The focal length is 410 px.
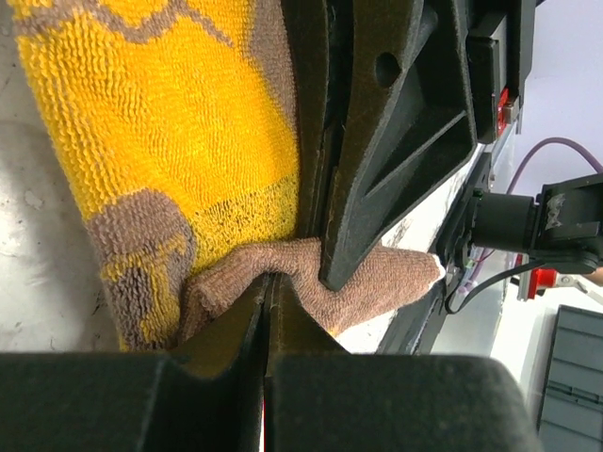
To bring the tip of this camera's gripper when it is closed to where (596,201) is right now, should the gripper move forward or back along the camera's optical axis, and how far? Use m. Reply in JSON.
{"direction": "forward", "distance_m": 0.215}

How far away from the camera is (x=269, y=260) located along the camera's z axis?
0.137 meters

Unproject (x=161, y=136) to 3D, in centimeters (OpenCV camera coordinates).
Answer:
(-3.4, -2.1, 9.7)

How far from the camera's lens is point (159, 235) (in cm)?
9.6

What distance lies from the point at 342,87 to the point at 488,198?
35.8 centimetres

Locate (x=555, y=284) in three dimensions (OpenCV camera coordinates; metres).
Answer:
(0.789, 0.184, 1.284)

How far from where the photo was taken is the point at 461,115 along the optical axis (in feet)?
0.474

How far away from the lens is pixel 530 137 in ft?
2.255

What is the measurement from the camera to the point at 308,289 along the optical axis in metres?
0.150

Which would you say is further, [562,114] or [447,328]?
[562,114]

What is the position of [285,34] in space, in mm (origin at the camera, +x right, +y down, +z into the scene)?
(-5, -63, 133)

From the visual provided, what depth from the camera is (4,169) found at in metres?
0.085

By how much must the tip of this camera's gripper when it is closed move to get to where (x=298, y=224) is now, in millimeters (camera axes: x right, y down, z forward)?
(11, -21, 6)

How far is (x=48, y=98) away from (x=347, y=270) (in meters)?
0.112

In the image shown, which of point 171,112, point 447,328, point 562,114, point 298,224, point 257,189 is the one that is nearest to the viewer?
point 171,112

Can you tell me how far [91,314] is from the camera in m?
0.107

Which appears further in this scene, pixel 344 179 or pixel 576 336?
pixel 576 336

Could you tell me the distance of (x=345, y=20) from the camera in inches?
4.83

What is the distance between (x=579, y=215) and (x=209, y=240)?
375 millimetres

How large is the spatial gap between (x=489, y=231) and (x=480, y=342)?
1.236 ft

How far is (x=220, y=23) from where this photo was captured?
0.362 feet

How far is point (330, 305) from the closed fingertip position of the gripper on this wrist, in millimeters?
27

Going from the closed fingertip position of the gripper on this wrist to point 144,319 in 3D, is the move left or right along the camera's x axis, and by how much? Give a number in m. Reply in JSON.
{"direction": "left", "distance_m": 0.026}

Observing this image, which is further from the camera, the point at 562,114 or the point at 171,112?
the point at 562,114

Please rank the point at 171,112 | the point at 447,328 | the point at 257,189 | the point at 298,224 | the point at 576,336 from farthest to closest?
1. the point at 576,336
2. the point at 447,328
3. the point at 298,224
4. the point at 257,189
5. the point at 171,112

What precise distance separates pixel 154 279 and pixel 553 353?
236.8 centimetres
